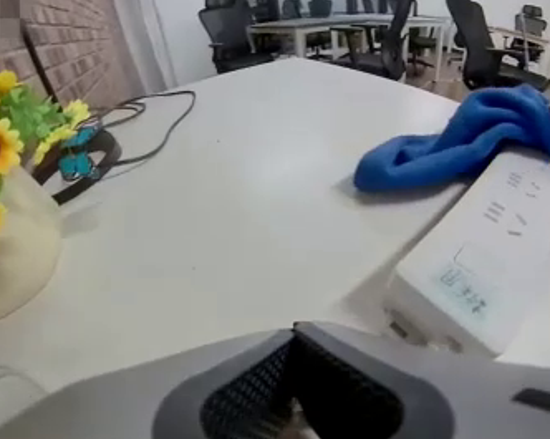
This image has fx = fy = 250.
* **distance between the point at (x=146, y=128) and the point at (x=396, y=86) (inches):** 15.6
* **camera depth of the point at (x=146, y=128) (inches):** 13.6
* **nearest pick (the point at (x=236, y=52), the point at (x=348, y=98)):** point at (x=348, y=98)
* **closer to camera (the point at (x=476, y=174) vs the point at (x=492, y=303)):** point at (x=492, y=303)
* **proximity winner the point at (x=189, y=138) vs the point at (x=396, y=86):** point at (x=189, y=138)
